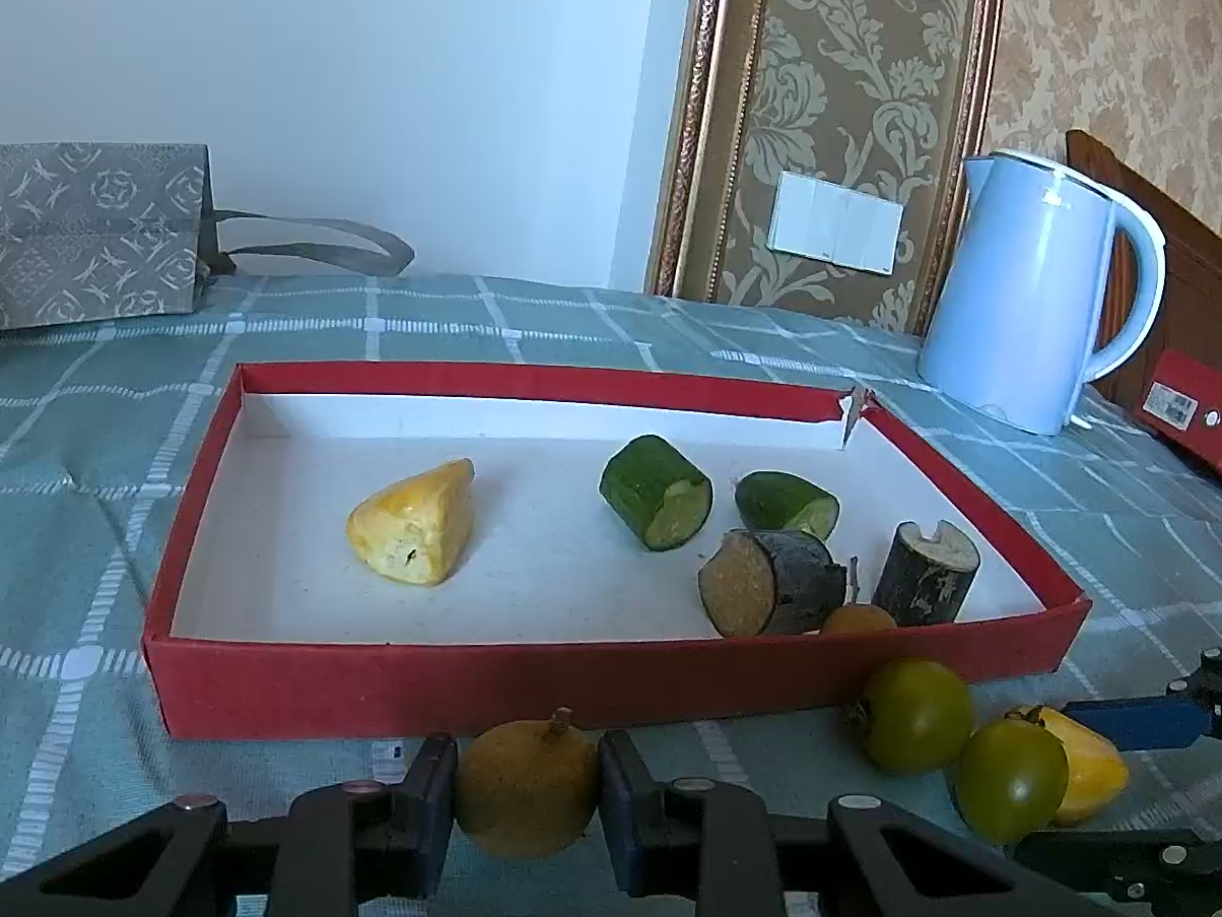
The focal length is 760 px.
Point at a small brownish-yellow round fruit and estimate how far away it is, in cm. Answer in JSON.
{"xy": [531, 779], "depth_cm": 12.9}
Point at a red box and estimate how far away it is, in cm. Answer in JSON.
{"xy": [226, 678], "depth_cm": 16.3}
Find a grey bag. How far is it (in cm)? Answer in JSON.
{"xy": [52, 234], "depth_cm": 39.0}
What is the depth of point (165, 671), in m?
0.159
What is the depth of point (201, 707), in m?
0.167
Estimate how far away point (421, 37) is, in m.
0.616
